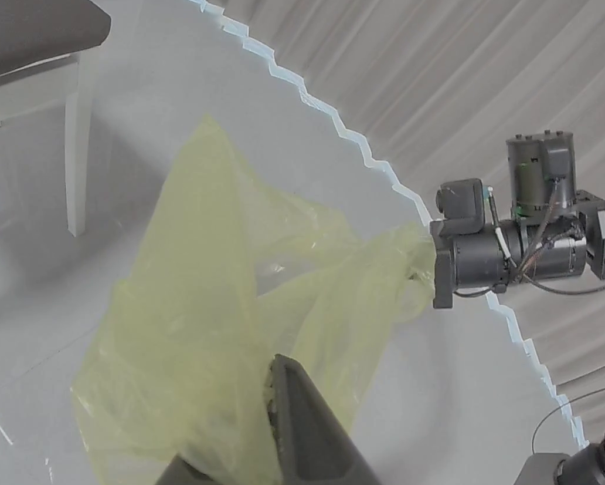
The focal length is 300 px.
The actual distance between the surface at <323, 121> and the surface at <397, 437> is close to 121.4 cm.
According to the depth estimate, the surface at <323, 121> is 131.8 cm from the camera.
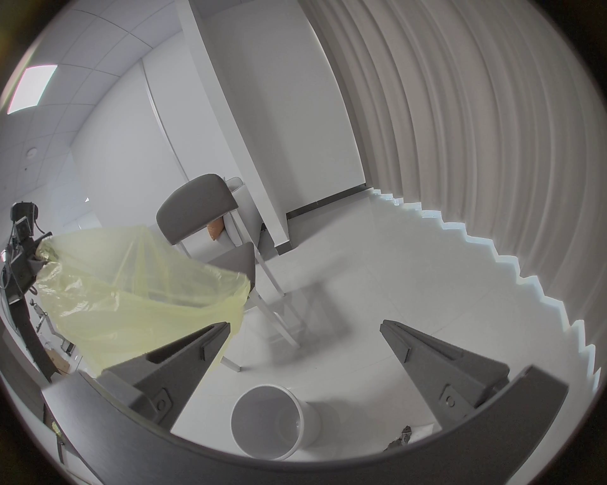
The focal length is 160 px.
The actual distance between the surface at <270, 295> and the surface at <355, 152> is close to 182.1 cm.
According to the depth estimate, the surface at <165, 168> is 154.9 cm from the camera.
